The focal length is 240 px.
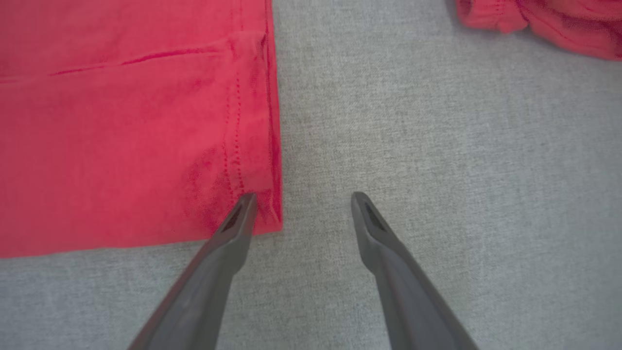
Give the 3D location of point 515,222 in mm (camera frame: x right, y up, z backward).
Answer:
(104, -15, -118)

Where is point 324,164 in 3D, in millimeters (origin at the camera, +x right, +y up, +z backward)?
(7, 14, -111)

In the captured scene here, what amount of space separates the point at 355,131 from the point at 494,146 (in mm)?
72

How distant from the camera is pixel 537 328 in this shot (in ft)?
0.386

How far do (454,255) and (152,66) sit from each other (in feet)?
0.549

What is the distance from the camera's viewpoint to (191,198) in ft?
0.345

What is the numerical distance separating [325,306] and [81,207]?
11.8 centimetres

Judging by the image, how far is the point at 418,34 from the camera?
0.120m

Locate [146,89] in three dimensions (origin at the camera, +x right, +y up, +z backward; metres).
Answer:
(-0.075, 0.047, -0.107)

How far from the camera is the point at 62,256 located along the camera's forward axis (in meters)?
0.101

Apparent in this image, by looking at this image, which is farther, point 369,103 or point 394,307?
point 369,103

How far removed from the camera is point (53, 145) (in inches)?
4.05

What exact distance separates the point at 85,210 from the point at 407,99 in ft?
0.519

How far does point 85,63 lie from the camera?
0.108 m

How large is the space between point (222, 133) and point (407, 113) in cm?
8.8

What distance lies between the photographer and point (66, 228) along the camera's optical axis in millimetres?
102

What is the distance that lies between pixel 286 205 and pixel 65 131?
4.17 inches

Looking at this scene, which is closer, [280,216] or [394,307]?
[394,307]

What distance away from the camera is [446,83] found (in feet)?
0.390

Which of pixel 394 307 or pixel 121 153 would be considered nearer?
pixel 394 307

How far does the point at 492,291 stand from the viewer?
0.380ft
